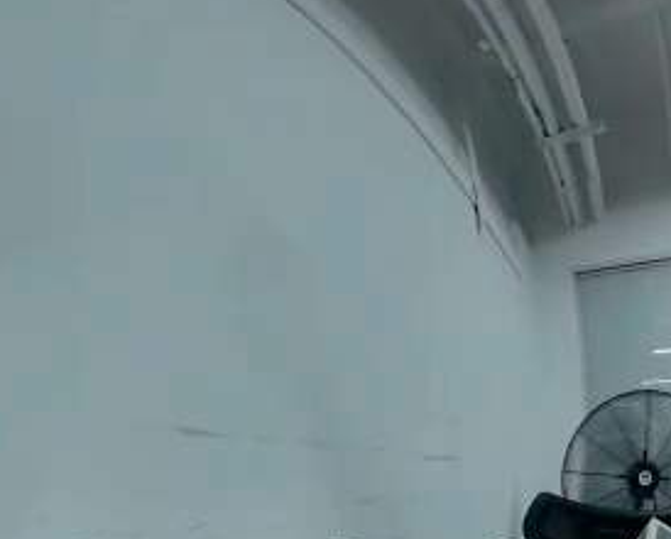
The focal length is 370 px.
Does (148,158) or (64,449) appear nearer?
(64,449)

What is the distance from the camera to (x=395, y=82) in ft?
4.553

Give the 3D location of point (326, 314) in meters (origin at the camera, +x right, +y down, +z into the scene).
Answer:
(-0.014, 0.083, 0.705)

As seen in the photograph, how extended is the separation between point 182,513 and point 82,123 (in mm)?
536

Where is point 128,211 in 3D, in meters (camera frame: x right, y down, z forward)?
(-0.258, -0.086, 0.435)

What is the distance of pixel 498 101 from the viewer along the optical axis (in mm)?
2905

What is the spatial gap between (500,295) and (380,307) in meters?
1.152

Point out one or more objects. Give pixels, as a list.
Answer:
- fan (642, 464)

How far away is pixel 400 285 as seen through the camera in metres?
0.977

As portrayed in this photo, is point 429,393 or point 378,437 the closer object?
point 378,437

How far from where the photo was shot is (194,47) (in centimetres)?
63.1

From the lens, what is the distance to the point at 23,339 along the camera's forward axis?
0.286 meters

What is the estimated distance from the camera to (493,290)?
67.43 inches

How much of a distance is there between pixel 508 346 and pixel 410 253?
3.304ft

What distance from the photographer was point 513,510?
62.29 inches

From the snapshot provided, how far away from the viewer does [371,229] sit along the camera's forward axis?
3.035 feet

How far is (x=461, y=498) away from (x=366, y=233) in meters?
0.874

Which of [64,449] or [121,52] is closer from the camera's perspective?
[64,449]
